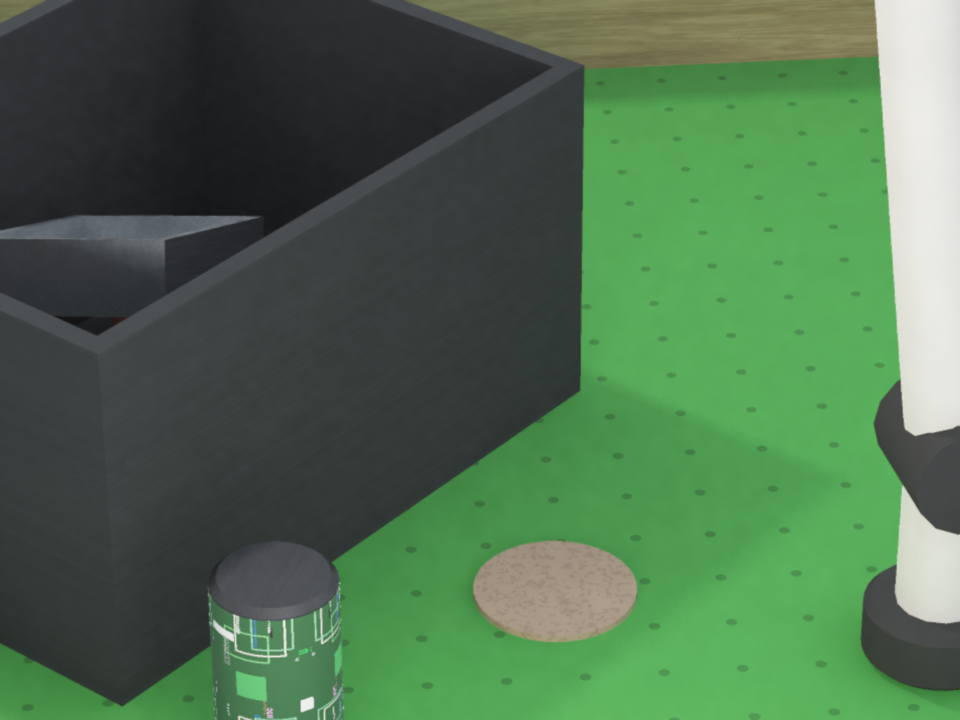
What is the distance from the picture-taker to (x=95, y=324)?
90.07 inches

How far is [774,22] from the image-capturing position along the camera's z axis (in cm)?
257.6

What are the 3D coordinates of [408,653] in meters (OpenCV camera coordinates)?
(-0.039, 0.159, 2.001)

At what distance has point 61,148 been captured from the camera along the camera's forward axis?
221.9cm

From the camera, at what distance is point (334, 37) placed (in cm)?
221.4

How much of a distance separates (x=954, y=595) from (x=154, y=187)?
24.29 inches

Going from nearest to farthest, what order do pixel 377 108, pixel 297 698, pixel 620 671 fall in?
1. pixel 297 698
2. pixel 620 671
3. pixel 377 108

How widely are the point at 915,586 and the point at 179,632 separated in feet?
1.290

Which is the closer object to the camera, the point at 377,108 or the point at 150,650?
the point at 150,650

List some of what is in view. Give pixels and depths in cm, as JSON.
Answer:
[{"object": "coaster", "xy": [555, 591], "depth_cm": 204.2}]

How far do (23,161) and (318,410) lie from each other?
0.296 m

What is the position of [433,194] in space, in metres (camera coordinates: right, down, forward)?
(-0.026, -0.091, 2.033)

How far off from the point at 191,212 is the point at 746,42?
1.508 feet

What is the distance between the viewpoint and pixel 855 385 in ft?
7.315

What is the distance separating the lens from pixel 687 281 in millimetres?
2335

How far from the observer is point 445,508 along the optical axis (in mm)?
2119

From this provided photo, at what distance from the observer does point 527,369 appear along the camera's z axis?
217.0 cm

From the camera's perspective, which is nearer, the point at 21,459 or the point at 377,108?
the point at 21,459
